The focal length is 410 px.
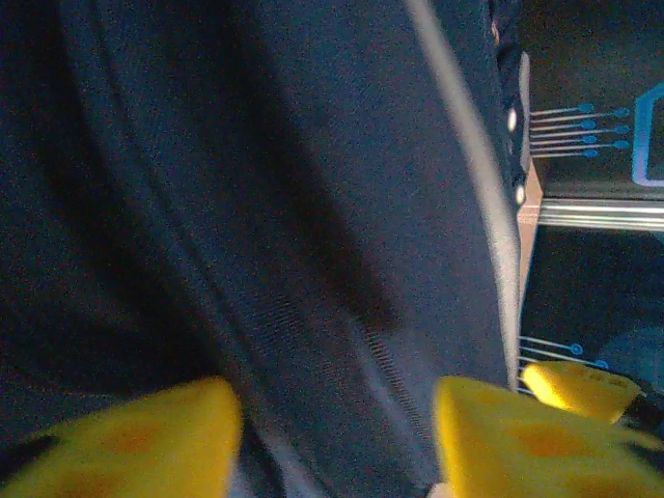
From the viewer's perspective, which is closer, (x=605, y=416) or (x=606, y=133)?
(x=605, y=416)

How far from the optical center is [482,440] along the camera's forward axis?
0.213 ft

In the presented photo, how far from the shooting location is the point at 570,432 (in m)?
0.07

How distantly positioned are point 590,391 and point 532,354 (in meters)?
0.53

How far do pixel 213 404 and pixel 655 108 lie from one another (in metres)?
0.64

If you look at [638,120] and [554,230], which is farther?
[554,230]

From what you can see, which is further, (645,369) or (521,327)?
(521,327)

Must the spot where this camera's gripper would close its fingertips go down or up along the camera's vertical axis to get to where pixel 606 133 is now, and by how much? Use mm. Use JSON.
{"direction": "up", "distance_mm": 198}

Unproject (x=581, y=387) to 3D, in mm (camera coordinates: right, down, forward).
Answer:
(162, 90, 260)

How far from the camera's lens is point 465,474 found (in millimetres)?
73

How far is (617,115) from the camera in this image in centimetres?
53.3

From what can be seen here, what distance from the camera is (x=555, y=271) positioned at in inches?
29.95

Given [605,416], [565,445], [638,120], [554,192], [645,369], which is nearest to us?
[565,445]

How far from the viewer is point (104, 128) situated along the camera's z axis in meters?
0.07

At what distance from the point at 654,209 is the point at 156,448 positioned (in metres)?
0.85

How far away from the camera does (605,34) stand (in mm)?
432

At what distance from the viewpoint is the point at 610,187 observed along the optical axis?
27.05 inches

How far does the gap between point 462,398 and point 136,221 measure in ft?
0.23

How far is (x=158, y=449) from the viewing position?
6.1 cm

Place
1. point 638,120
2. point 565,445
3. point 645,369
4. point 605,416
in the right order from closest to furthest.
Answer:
point 565,445
point 605,416
point 638,120
point 645,369

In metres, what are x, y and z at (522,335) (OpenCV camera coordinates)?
(0.357, 0.163, 0.753)

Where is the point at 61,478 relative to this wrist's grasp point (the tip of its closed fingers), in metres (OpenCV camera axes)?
(-0.039, -0.002, -0.037)

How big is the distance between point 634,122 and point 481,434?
2.098ft

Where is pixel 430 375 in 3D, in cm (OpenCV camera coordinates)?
(2.9, 3.7, 11.7)

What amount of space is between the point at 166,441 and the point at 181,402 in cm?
1.2

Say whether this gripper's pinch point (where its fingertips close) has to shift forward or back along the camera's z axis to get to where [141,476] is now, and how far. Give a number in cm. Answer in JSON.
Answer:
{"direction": "back", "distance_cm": 3.9}

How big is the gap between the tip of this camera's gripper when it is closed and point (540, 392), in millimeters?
247
